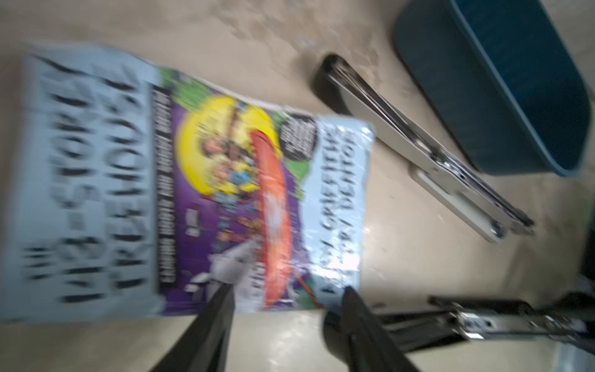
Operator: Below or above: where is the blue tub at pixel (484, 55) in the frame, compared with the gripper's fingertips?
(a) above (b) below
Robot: a
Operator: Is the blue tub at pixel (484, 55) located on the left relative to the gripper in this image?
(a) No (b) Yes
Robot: a
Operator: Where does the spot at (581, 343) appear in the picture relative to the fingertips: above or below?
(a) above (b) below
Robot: b
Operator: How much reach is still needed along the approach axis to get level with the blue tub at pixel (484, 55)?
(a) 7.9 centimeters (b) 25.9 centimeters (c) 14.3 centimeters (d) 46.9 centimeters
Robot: c
